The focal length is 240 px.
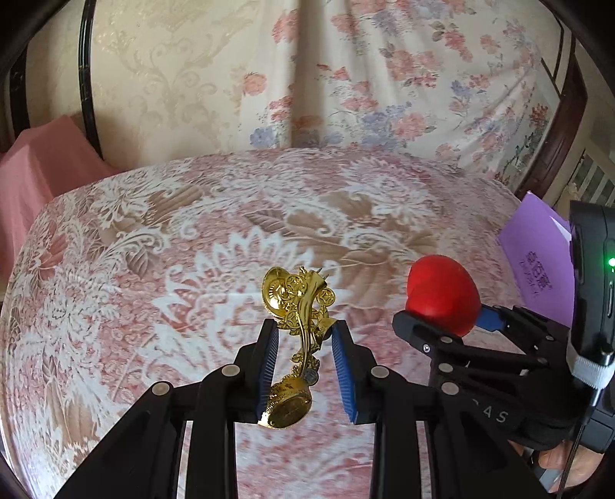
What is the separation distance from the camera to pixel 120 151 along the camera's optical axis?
487 mm

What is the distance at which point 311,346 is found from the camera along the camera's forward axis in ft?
0.384

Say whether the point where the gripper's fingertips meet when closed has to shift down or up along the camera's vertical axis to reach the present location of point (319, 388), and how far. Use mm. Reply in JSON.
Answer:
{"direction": "down", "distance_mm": 57}

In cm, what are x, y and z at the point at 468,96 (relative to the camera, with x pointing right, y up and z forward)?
(58.8, 60.5, 52.2)

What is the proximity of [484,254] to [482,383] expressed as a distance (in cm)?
30.4

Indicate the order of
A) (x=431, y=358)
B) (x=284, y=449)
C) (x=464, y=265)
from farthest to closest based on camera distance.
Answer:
(x=464, y=265), (x=284, y=449), (x=431, y=358)

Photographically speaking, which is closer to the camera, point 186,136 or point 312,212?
point 312,212

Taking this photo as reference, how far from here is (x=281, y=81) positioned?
0.384m

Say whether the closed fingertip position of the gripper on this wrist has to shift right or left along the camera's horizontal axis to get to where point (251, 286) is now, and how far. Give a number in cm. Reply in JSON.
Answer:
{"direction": "left", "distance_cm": 4.5}

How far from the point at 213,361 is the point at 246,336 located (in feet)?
0.109

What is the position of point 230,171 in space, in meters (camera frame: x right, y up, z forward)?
(-0.106, 0.137, 0.314)

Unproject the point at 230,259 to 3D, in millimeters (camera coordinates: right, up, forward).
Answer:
(-70, 6, 219)

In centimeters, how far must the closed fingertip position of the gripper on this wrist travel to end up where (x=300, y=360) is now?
2.1

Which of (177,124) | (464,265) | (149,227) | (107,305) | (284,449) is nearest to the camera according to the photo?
(284,449)

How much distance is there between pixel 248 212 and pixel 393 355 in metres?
0.212

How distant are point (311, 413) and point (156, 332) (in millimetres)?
136

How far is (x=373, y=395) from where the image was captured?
0.219 ft

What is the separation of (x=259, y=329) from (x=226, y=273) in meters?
0.062

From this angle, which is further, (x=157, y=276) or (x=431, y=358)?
(x=157, y=276)

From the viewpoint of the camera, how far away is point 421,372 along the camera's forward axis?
0.175m

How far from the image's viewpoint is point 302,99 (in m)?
0.498

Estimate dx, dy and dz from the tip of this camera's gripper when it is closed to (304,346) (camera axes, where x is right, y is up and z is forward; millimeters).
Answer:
(1, -6, -15)

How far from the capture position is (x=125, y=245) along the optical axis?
0.676ft

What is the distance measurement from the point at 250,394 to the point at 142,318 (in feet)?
0.507

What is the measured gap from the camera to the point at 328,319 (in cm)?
12.4

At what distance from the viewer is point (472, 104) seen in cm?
55.1

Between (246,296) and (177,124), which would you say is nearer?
(246,296)
